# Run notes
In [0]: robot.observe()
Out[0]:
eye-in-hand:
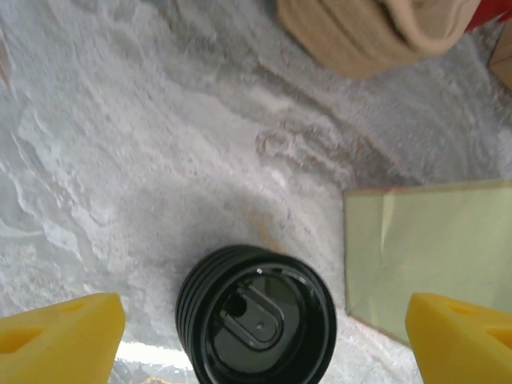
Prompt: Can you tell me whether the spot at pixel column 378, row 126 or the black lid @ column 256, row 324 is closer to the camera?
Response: The black lid @ column 256, row 324

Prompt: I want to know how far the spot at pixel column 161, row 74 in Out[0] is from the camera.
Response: 23.0 cm

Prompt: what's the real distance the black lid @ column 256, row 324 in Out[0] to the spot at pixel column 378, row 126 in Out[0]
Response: 21.0 cm

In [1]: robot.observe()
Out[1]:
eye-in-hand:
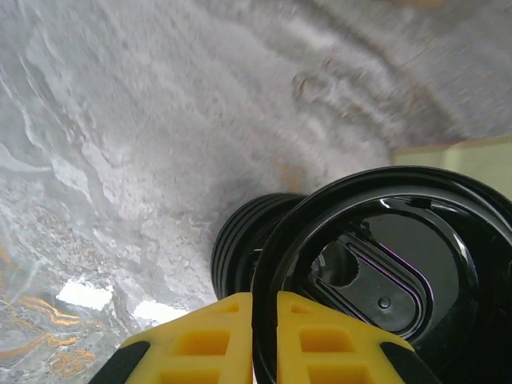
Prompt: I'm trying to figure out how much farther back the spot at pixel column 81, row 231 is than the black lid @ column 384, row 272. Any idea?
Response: 8.4 cm

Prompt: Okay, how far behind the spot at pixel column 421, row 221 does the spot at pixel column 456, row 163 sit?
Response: 7.7 cm

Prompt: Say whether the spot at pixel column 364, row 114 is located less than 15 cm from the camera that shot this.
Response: No

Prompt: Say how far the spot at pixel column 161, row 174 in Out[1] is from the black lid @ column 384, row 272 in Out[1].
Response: 14.5 cm

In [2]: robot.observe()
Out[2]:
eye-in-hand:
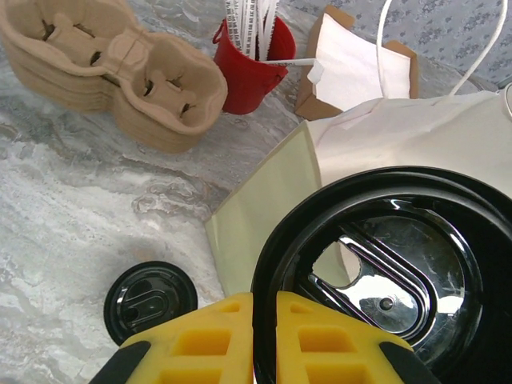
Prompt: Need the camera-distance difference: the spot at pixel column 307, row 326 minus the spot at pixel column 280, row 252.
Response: -2.0 cm

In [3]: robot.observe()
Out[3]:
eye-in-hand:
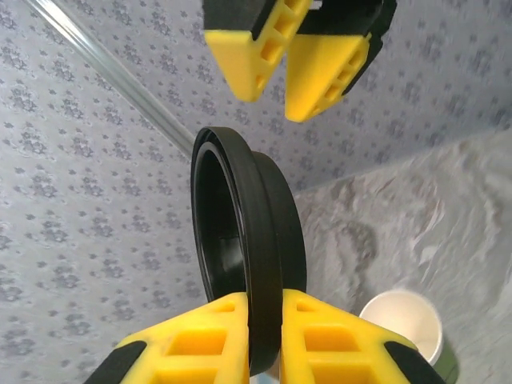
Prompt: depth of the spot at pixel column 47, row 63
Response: 64.9 cm

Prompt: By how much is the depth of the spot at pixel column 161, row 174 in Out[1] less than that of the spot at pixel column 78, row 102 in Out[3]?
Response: 48.0 cm

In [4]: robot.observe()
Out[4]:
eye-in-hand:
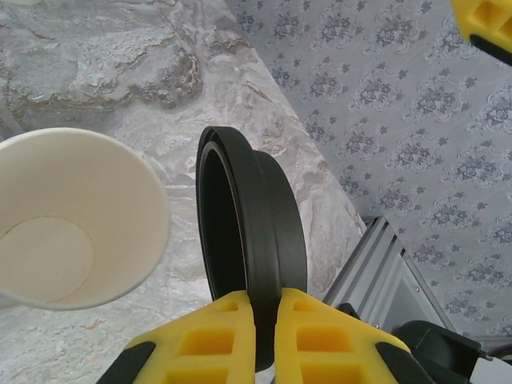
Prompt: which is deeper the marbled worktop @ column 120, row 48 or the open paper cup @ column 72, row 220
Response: The marbled worktop

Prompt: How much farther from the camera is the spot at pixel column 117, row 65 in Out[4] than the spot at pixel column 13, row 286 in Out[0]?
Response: 12.5 cm

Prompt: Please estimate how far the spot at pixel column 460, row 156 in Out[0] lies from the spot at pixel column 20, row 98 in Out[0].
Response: 39.3 cm

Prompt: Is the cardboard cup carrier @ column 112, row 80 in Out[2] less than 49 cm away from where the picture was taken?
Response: Yes

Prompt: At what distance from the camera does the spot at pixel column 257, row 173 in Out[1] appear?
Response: 21.3 cm

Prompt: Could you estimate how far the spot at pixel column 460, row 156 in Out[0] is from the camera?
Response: 33.2 cm

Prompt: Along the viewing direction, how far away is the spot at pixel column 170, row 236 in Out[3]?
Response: 75.8 cm

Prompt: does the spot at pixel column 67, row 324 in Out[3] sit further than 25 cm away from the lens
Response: Yes

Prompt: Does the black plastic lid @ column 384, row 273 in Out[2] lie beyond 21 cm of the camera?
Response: No

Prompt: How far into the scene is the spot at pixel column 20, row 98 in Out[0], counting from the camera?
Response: 19.9 cm

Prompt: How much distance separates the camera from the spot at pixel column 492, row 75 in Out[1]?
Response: 25.8 cm

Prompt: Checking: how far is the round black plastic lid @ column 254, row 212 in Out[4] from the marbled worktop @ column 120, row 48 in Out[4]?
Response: 32.7 cm

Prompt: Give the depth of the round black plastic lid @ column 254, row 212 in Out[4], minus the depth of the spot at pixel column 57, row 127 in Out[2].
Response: -30.0 cm

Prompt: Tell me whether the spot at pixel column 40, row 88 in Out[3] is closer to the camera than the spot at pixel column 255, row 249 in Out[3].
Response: No

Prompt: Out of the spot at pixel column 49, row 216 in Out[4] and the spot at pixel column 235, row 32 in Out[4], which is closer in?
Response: The spot at pixel column 49, row 216 in Out[4]

